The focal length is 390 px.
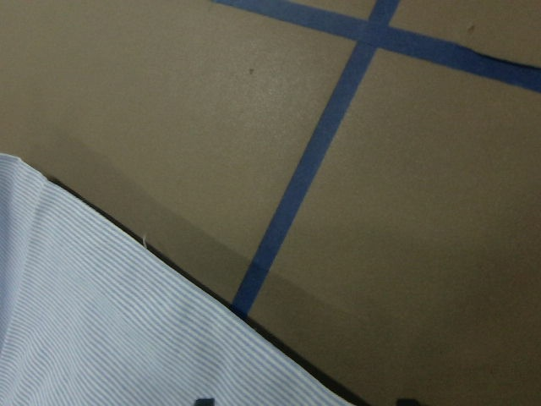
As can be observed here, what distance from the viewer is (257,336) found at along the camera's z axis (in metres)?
0.18

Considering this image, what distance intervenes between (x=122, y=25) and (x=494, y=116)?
22.4 cm

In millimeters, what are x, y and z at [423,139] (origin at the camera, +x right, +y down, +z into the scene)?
(62, -25, 160)

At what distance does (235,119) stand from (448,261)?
121 mm

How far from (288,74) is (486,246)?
11.6 cm

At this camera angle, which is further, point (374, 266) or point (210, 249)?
point (210, 249)

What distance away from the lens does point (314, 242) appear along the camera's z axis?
175mm

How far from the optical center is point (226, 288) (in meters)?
0.19

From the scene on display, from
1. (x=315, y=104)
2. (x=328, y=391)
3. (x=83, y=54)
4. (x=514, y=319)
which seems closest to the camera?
(x=514, y=319)

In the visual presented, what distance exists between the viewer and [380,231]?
0.16 m

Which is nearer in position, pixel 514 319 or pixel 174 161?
pixel 514 319

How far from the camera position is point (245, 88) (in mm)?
202

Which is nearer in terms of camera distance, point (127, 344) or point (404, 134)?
point (404, 134)

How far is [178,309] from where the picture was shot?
0.19m

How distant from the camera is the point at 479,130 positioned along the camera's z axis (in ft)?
0.49

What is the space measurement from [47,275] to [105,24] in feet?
0.55

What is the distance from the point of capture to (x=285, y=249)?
0.593 feet

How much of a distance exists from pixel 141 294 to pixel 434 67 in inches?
6.91

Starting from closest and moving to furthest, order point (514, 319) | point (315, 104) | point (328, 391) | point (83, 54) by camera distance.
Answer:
point (514, 319)
point (328, 391)
point (315, 104)
point (83, 54)

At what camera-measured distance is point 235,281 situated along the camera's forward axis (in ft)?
0.62

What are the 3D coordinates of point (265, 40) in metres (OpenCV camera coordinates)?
(-0.003, -0.083, 0.200)

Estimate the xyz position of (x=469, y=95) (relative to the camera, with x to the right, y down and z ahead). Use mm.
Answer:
(78, -42, 154)

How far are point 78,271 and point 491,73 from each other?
9.18 inches
